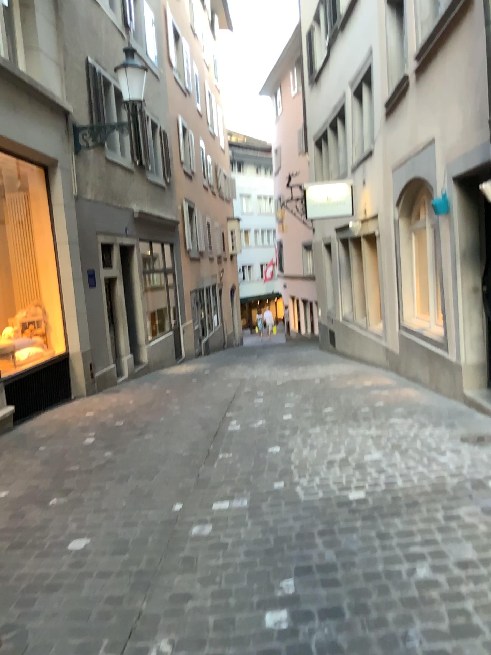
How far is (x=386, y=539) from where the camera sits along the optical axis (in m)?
2.74

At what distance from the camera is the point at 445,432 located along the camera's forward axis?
14.6 ft

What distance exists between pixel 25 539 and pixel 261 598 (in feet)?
4.92

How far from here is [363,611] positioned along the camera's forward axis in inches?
85.5

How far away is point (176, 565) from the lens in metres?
2.70

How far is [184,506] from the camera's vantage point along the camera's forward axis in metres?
3.47

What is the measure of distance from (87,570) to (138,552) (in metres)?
0.28

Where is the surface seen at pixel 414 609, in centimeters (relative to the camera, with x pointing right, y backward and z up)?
(68, -216, -115)

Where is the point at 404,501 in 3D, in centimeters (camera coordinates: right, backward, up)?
(94, -318, -107)

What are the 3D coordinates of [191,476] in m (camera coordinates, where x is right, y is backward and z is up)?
(-0.40, -4.07, -1.17)

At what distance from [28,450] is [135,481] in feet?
5.04

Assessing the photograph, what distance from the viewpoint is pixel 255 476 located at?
3.93m

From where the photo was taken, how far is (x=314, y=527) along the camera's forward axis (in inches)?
117

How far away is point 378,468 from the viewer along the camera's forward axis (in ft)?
12.4

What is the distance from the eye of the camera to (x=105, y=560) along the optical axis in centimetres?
279
